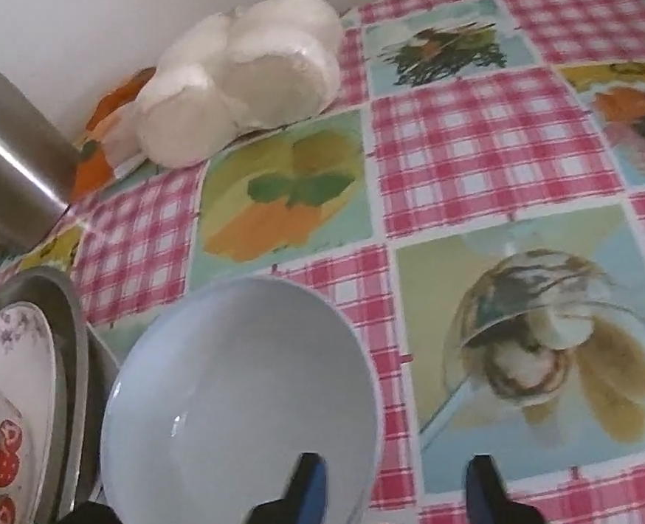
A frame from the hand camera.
1. Range to the surface at (500, 116)?
A) 240mm
B) 128mm
A) 240mm
2. Can you tell how far the surface at (110, 94) is from the camera?
A) 634mm
B) 398mm
C) 251mm
D) 1008mm
B) 398mm
3. What is the distance between the camera and the surface at (548, 105)?
A) 233mm
B) 373mm
A) 233mm
4. Tell me which of the surface at (491, 161) and the surface at (301, 336) sits nearer to the lens.
A) the surface at (491, 161)
B) the surface at (301, 336)
B) the surface at (301, 336)
5. how far away is the surface at (82, 424) from the camera in this shot
A) 94mm
B) 161mm
B) 161mm
